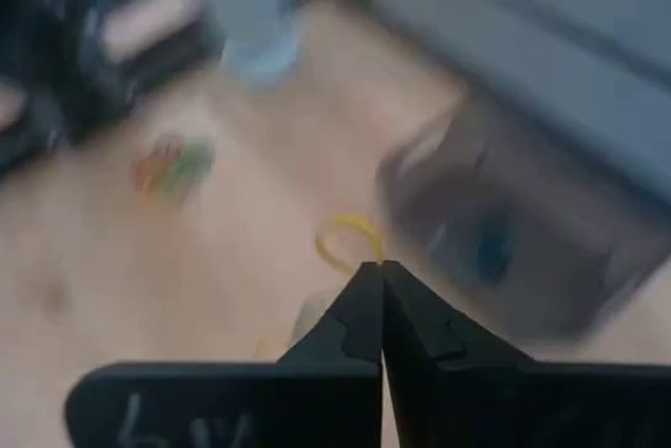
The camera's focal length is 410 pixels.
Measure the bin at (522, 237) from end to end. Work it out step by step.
Physical size ≈ 20.7 cm
Edges: (391, 151), (627, 300)
Size in pixels = √((627 - 391)² + (300 - 151)²) = 279 px
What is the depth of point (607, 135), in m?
0.425
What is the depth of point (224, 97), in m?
0.512
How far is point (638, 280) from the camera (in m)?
0.284
